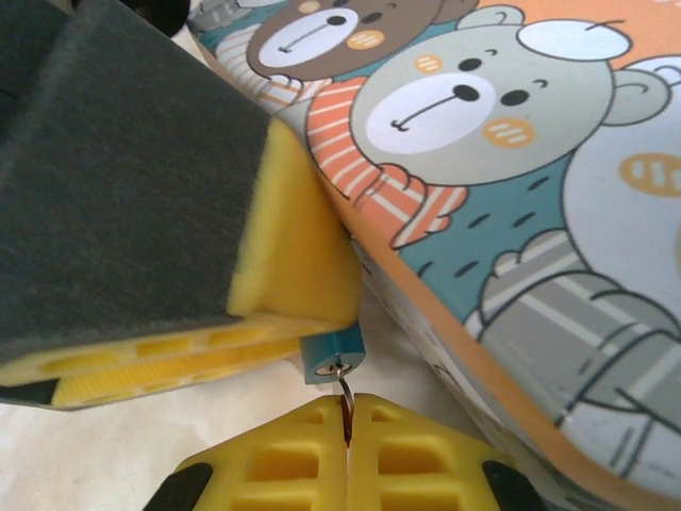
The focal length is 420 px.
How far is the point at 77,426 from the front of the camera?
149 millimetres

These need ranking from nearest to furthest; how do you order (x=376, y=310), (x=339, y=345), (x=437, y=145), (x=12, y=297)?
(x=12, y=297)
(x=437, y=145)
(x=339, y=345)
(x=376, y=310)

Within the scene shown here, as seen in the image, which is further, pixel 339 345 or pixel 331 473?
pixel 339 345

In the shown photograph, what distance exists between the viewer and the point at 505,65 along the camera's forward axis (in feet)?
0.246

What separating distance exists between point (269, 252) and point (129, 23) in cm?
4.1

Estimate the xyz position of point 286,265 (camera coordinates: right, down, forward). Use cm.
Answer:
(-0.9, 0.1, 6.7)

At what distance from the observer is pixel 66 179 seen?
0.174ft

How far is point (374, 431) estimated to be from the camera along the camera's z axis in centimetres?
7.3

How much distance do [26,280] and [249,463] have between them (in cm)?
4.2

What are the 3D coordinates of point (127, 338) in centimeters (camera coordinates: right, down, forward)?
(-2.7, 1.0, 5.3)

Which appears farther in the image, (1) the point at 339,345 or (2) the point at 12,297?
(1) the point at 339,345

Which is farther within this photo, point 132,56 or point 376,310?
point 376,310

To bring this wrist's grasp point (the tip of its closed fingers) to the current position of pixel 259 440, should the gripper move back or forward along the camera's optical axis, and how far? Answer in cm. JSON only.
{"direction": "back", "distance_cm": 2.2}

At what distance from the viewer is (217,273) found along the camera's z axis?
0.059 m

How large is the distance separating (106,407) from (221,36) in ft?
0.430

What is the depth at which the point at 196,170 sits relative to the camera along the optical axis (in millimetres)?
62

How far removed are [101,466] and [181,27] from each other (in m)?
0.146

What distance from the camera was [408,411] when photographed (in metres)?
0.082

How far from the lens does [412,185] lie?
2.56 inches

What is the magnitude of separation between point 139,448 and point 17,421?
61 mm

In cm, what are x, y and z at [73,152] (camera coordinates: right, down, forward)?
(-3.5, -1.4, 5.4)

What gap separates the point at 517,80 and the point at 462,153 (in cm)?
1.9

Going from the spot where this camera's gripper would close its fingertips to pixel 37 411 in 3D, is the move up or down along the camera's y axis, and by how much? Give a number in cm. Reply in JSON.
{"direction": "down", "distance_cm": 2.2}

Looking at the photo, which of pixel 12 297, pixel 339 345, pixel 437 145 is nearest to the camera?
pixel 12 297

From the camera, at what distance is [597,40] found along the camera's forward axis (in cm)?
7.1

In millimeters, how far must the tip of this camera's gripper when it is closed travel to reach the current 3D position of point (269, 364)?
52

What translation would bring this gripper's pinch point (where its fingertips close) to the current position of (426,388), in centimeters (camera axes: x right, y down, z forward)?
(2.4, 0.1, 2.7)
